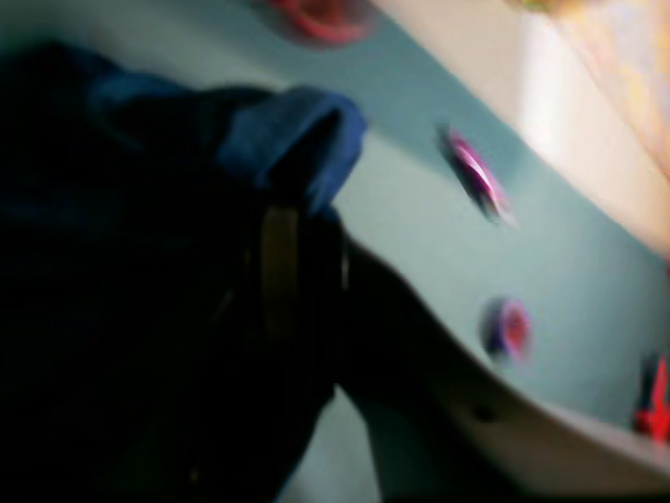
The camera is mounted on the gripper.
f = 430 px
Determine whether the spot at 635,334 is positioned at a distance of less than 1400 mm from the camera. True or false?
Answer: true
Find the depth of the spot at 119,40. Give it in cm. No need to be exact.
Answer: 17 cm
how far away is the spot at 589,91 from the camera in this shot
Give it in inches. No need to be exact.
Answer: 21 in
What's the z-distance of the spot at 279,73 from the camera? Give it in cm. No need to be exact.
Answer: 22 cm
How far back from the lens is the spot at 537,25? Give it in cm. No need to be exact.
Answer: 42 cm
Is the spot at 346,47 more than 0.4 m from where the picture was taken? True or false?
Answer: false
